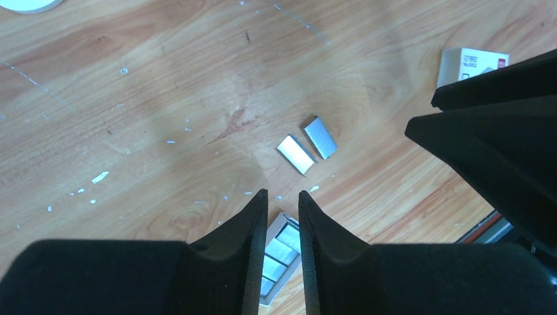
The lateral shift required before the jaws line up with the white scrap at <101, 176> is 9 cm to the left.
